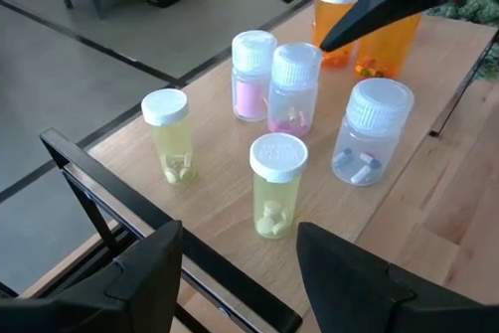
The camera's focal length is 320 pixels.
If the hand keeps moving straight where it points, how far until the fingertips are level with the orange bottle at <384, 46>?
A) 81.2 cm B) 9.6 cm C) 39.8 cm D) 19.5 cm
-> D
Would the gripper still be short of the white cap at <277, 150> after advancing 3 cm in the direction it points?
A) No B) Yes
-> B
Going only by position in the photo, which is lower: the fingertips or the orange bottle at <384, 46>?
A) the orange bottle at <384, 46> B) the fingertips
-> B
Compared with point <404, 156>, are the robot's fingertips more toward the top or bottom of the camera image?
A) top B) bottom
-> B
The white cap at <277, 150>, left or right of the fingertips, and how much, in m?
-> 0.018 m to the right
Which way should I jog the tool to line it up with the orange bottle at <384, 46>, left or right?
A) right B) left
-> A
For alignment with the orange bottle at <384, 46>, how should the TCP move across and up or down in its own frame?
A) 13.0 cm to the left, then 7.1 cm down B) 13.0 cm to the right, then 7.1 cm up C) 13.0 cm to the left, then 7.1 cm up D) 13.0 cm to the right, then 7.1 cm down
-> B
